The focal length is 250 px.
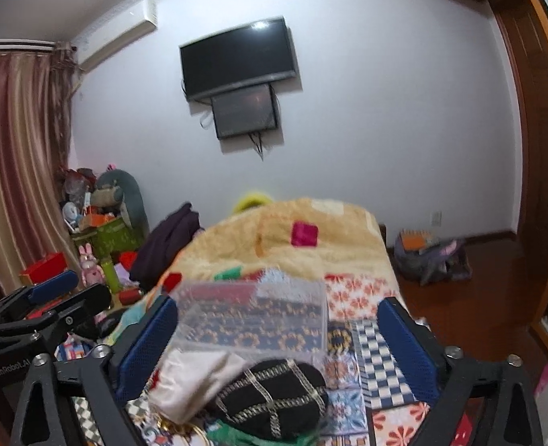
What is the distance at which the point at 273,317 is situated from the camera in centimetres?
42.1

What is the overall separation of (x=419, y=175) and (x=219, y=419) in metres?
1.690

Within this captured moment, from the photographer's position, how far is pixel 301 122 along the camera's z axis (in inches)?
57.10

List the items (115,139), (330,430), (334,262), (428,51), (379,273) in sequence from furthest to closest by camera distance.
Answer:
(115,139)
(428,51)
(334,262)
(379,273)
(330,430)

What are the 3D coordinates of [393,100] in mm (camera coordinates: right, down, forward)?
(754, -780, 1306)

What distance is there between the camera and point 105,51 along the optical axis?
134.0 centimetres

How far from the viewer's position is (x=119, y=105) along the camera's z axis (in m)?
1.552

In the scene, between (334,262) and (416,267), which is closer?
(334,262)

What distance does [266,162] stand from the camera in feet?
5.143

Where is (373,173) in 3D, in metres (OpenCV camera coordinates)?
(0.638, -0.323, 1.484)

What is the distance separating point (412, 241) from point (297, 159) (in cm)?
87.5

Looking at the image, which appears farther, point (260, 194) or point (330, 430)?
point (260, 194)

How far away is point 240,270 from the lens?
0.664 m

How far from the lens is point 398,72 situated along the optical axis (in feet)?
4.049

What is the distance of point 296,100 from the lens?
1.409m

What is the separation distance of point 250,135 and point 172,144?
0.576 m

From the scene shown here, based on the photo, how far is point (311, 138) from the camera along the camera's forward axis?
1.475 metres

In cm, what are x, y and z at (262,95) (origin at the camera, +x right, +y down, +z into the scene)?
(-6.7, -76.8, 135.5)

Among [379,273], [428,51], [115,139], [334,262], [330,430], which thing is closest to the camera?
[330,430]

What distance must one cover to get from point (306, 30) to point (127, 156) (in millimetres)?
1595

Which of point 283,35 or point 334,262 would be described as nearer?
point 334,262

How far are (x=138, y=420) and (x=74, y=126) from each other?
2533mm

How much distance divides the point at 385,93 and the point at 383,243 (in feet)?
3.561
